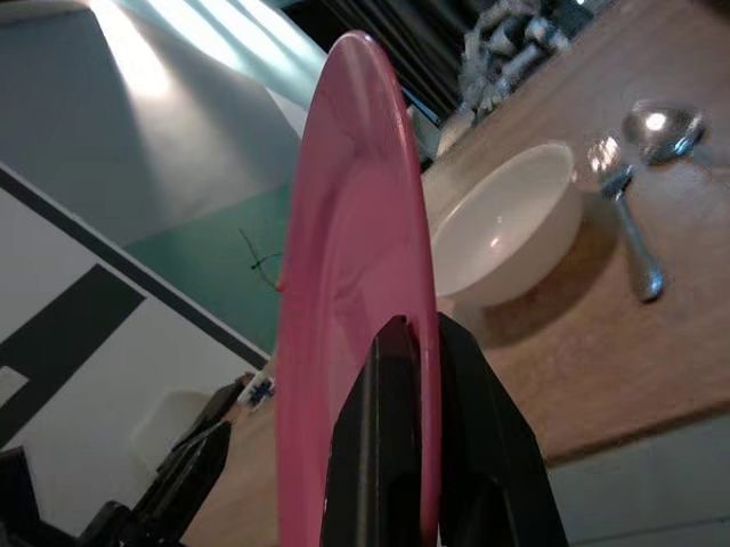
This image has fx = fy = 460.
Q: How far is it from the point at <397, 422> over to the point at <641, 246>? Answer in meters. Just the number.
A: 0.293
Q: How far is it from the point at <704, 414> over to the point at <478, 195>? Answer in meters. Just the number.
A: 0.270
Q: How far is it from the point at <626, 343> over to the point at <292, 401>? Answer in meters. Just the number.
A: 0.186
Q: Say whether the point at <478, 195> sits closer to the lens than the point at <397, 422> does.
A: No.
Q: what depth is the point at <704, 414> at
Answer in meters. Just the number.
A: 0.201
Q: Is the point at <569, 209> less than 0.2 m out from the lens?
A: No.
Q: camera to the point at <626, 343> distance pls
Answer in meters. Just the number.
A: 0.257
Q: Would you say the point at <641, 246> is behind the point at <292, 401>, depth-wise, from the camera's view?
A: Yes.
